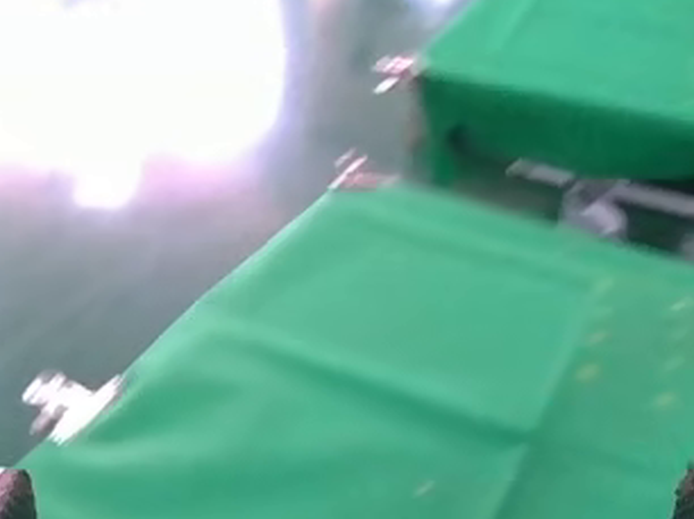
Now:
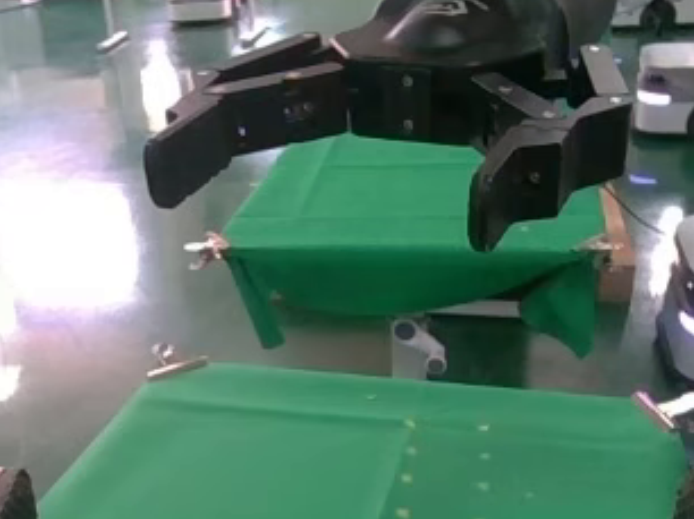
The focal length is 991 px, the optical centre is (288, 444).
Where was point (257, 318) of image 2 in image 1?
[436, 153]
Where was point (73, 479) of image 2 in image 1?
[251, 270]
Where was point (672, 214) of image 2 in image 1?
out of view
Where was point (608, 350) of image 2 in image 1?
out of view
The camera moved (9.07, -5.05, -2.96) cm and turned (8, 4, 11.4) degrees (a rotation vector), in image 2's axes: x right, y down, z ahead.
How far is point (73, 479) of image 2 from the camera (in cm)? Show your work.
In image 1: (251, 270)
Lens distortion: small
Corrected for the turn = (251, 270) rotated by (-8, -4, -11.4) degrees = (163, 426)
Disparity in x = 163 - 73 = 90 px
Pixels from centre = 163 - 288 = -125 px
Depth = (focal length * move right - pixels from centre * move ahead) / disparity = (991 * 9.07 - (-125) * (-2.96)) / 90 = (8988.37 - 370) / 90 = 8618.37 / 90 = 95.8 cm
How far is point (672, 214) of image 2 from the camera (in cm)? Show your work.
In image 1: out of view, so can't triangulate
Depth by eye ≈ 327.2 cm
